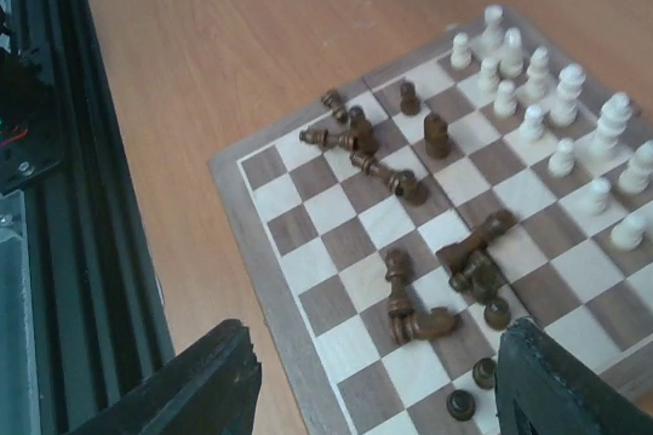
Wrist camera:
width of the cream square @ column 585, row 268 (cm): 3.0
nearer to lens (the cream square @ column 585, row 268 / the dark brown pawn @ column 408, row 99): cream square
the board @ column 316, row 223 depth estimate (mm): 333
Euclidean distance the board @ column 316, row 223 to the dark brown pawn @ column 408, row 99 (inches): 4.4
